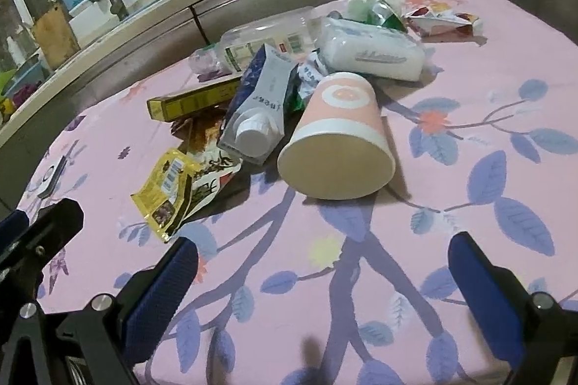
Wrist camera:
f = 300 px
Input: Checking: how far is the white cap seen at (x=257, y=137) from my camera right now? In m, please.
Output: 0.225 metres.
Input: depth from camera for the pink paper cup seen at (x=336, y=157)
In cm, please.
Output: 18.8 centimetres.
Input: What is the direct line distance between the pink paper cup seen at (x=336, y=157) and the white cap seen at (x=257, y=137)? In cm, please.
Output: 7.1 centimetres.
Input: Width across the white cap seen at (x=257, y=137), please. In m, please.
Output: 0.033 metres.
